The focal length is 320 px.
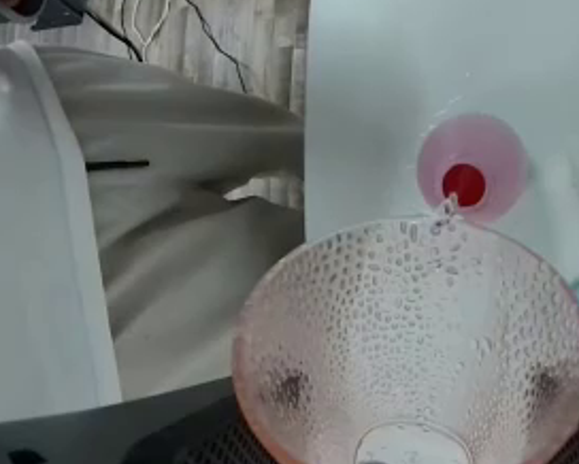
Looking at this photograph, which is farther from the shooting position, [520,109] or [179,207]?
[179,207]

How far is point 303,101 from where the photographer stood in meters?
1.172

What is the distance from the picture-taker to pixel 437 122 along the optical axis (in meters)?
0.253

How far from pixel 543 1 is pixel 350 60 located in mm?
184

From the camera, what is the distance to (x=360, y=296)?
96 mm

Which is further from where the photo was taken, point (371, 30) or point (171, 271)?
point (171, 271)

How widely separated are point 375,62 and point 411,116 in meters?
0.061

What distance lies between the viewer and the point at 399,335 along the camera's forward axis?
0.096 meters

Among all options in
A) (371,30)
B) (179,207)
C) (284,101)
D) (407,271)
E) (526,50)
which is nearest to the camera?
(407,271)

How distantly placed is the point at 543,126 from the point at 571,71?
0.179 ft

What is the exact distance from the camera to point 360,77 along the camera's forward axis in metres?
0.281

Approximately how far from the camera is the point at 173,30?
1457 millimetres

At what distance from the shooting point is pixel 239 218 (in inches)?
19.11

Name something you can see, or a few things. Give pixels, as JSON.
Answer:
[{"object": "pink dimpled translucent cup", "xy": [414, 360]}]

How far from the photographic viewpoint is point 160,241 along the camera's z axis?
386 millimetres

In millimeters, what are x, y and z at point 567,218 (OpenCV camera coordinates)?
(233, -10, 207)

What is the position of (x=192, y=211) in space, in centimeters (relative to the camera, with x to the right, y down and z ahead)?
(-12.4, -2.5, 43.7)

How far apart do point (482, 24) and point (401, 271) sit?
0.829 ft
